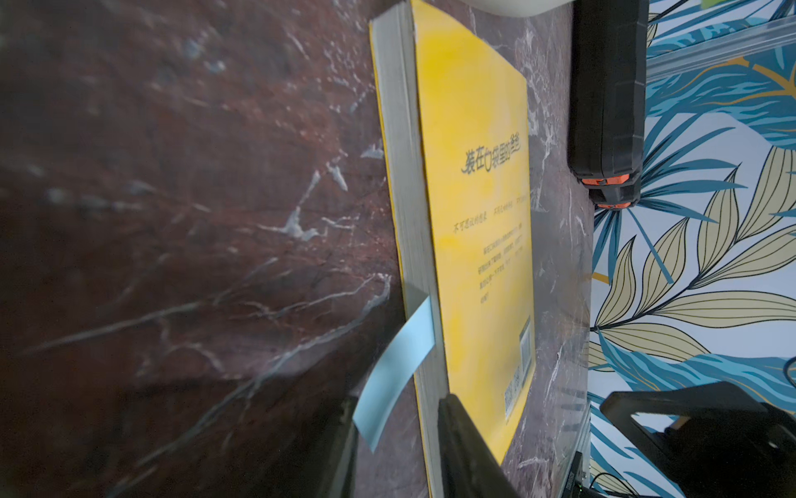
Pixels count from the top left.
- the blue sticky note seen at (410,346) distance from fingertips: 2 cm
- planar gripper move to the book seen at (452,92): Right by 2 cm; up by 9 cm
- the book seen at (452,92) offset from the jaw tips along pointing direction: 6 cm
